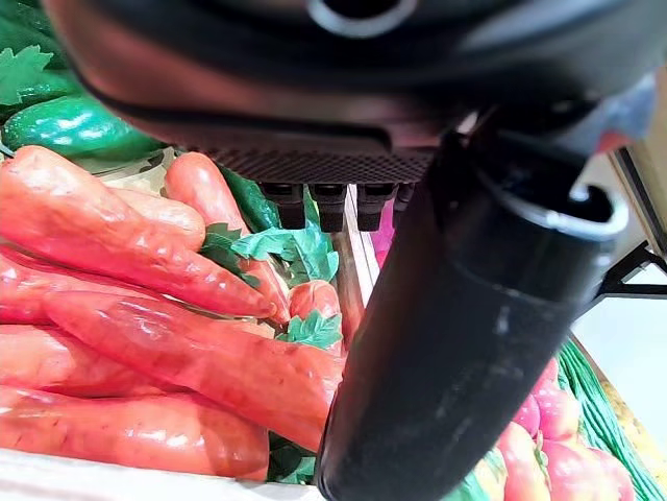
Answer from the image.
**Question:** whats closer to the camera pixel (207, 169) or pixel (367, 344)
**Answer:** Pixel (367, 344)

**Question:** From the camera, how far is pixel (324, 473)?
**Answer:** Approximately 9.2 centimeters

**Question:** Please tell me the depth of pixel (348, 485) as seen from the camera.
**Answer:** Approximately 8.4 centimeters

